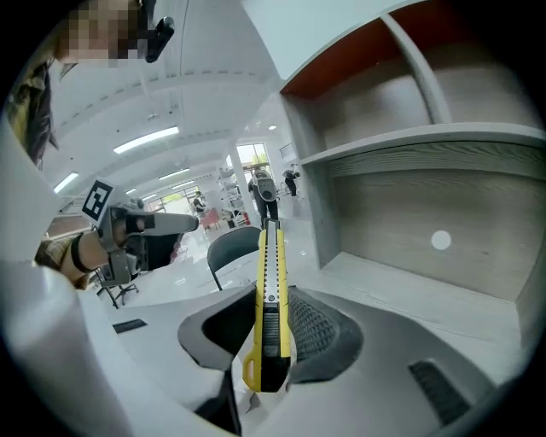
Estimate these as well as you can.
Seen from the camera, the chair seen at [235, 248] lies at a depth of 83cm.
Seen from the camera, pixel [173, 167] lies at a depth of 358cm.
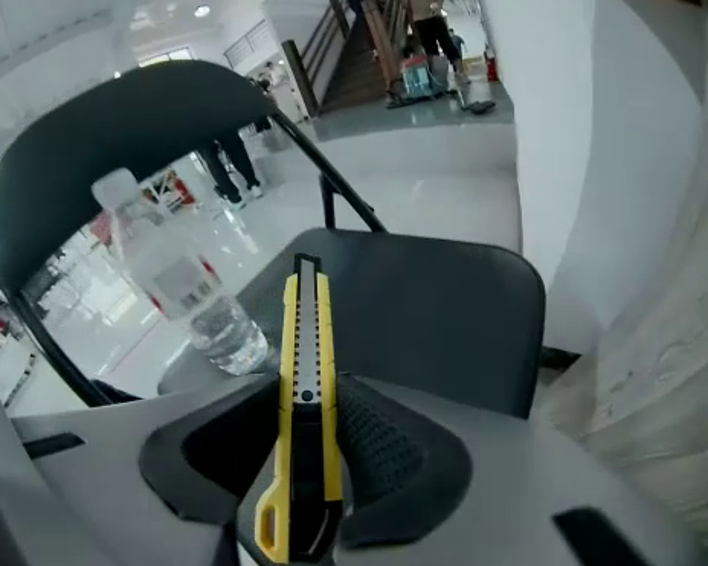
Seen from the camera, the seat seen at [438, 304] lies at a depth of 27cm.
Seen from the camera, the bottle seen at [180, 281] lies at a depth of 16cm.
